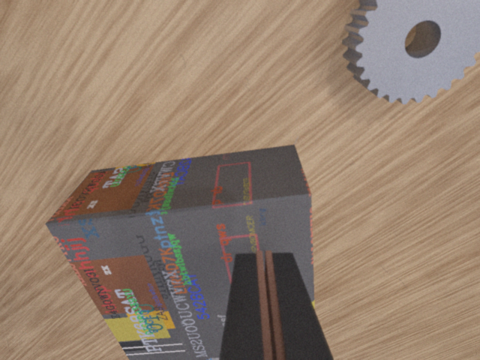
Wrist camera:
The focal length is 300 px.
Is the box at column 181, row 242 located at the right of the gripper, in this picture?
nope
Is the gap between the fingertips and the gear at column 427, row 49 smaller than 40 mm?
nope
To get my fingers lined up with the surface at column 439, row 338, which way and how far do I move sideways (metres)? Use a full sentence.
Seen from the wrist camera, the surface at column 439, row 338 is offset from the fingertips by 0.125 m to the right.
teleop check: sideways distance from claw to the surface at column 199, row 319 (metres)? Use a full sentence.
The left/right gap between the gripper fingers and the surface at column 199, row 319 measures 0.025 m to the left.
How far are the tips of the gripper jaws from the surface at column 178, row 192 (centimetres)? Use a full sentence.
The separation between the fingertips and the surface at column 178, row 192 measures 3.9 cm.
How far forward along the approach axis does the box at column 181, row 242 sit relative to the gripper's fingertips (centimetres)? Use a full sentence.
The box at column 181, row 242 lies ahead of the gripper tips, along the gripper axis, by 0.7 cm.
